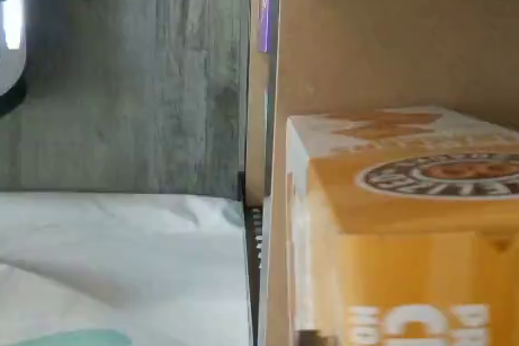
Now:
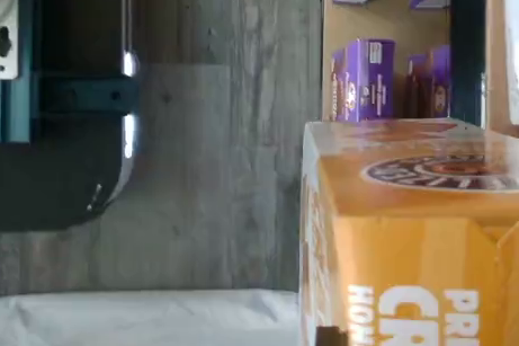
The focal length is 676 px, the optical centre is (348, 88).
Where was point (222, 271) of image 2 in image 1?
[148, 175]
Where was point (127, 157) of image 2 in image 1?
[12, 48]
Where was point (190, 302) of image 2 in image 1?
[112, 205]
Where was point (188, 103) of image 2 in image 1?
[111, 2]
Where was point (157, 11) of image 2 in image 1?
out of view
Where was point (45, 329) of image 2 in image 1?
out of view
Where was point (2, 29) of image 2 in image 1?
out of view
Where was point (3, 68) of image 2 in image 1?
out of view
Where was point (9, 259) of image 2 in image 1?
out of view
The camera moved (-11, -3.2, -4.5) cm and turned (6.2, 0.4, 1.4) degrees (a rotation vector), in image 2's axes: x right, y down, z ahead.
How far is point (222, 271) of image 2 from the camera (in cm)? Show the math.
Same point in image 1: (148, 175)
Lens distortion: small
Without the rotation = (148, 175) rotated by (-6.2, -0.4, -1.4) degrees = (142, 256)
Parallax in x = 142 - 222 = -80 px
Pixels from centre = 142 - 348 = -206 px
Depth = (focal length * move right - pixels from centre * move ahead) / parallax = (676 * (-11) - (-206) * (-4.5)) / (-80) = (-7436 - 927) / (-80) = -8363 / (-80) = 104.5 cm
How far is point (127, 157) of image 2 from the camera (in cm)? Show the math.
Same point in image 1: (12, 48)
Lens distortion: small
Without the rotation = (12, 48) rotated by (-6.2, -0.4, -1.4) degrees = (6, 130)
Parallax in x = 6 - 127 = -121 px
Pixels from centre = 6 - 348 = -342 px
Depth = (focal length * move right - pixels from centre * move ahead) / parallax = (676 * (-11) - (-342) * (-4.5)) / (-121) = (-7436 - 1539) / (-121) = -8975 / (-121) = 74.2 cm
